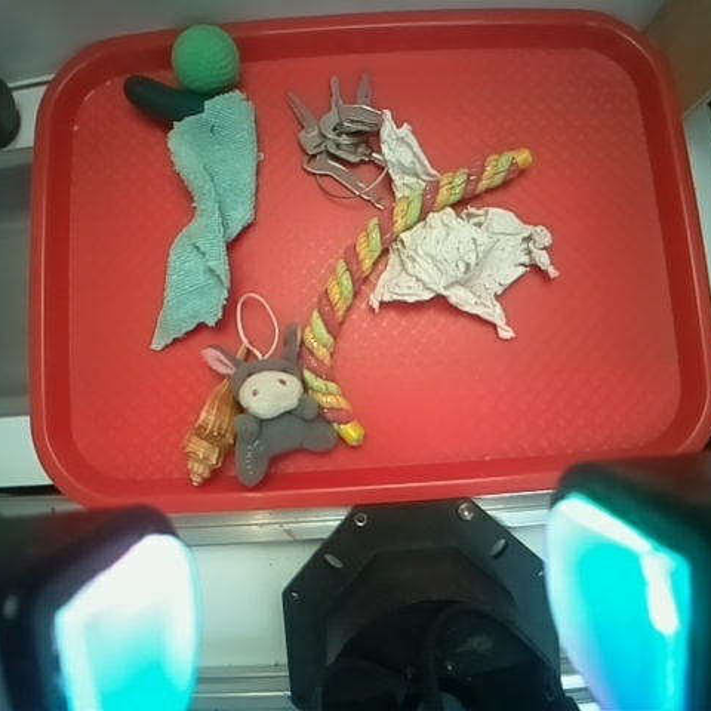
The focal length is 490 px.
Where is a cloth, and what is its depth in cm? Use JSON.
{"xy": [206, 221], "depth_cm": 28.2}
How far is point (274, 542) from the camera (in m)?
0.29
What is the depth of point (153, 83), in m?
0.30
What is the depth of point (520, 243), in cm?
29.4
